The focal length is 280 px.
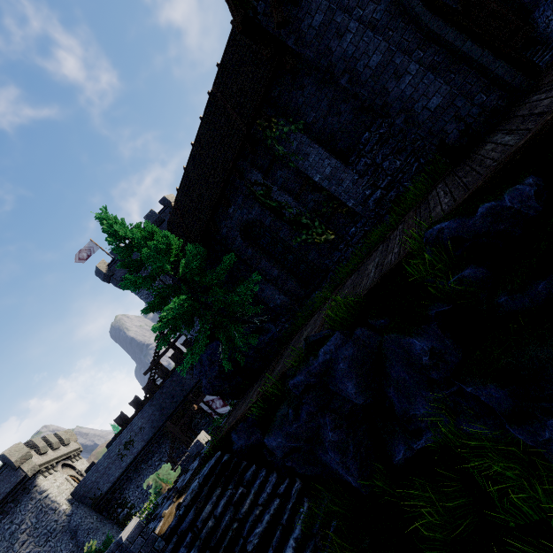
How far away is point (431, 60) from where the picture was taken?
216 inches

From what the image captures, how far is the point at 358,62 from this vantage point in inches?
233

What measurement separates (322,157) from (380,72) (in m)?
3.91

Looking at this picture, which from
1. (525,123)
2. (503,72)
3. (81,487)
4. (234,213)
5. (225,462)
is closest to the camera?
(525,123)

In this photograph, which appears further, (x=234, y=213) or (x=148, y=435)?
(x=148, y=435)

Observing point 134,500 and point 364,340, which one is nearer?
point 364,340

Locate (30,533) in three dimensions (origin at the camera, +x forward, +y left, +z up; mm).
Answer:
(24484, 21199, -22099)

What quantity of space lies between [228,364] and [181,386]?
23743 millimetres

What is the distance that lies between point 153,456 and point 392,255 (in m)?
33.5

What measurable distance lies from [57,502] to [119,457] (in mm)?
5337

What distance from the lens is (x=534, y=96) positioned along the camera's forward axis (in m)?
4.50

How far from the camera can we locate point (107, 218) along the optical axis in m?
11.6

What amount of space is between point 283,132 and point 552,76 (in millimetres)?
7127

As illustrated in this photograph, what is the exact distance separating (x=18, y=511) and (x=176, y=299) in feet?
102

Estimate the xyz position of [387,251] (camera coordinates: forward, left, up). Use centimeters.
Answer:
(619, -241, 54)

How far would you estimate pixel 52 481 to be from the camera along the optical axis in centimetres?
2691

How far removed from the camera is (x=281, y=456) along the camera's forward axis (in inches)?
215

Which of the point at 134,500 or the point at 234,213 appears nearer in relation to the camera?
the point at 234,213

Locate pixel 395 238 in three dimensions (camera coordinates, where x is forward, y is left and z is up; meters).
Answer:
(6.36, -2.68, 0.85)

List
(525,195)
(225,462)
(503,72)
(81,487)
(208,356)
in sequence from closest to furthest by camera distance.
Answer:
(525,195) < (503,72) < (225,462) < (208,356) < (81,487)

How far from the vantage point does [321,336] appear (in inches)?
203

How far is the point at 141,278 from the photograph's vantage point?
36.3ft

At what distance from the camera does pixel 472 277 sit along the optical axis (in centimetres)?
331
